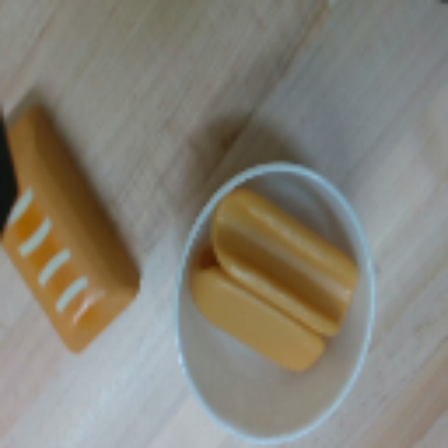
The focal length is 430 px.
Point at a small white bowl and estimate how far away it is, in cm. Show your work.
Pixel: (257, 400)
Edges: (176, 304), (372, 304)
Size in pixels = 372 - 176 = 196 px
Real size ≈ 10.7 cm
Distance = focal length × real size / size in pixels = 430 × 10.7 / 196 = 23.5 cm
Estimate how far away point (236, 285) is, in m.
0.236
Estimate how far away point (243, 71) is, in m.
0.251
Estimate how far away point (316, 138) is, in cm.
26.1
